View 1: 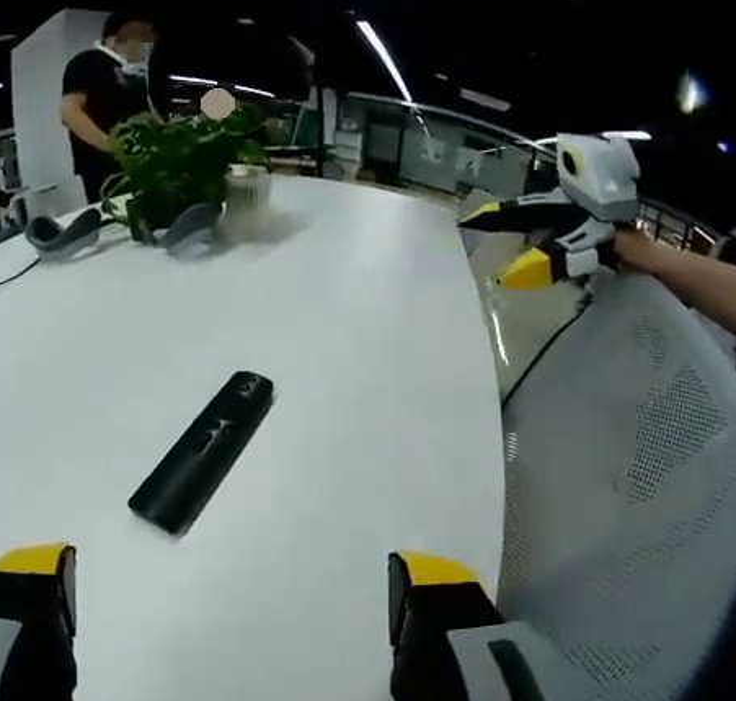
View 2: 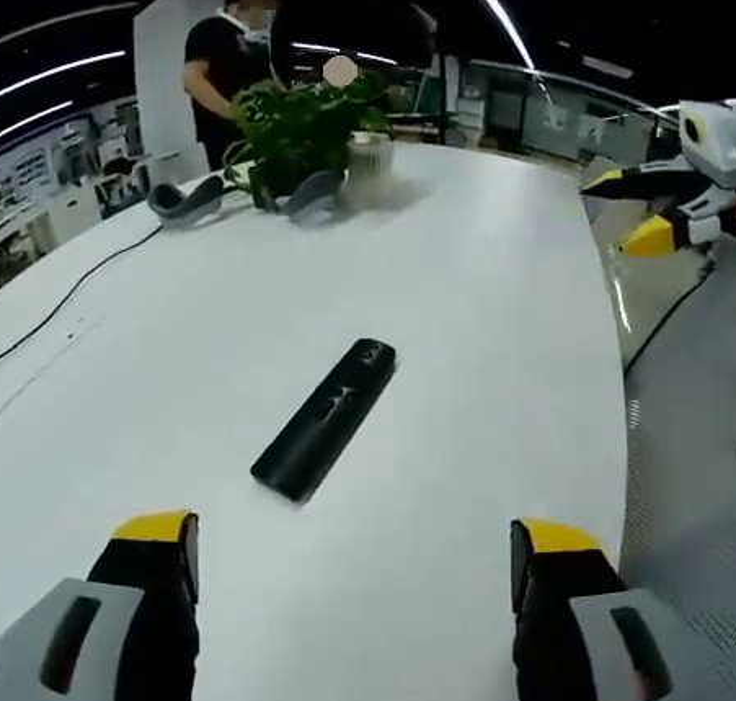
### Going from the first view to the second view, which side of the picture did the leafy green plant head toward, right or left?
right

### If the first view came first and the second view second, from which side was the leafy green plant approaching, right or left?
left

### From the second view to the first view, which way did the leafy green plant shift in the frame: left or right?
left

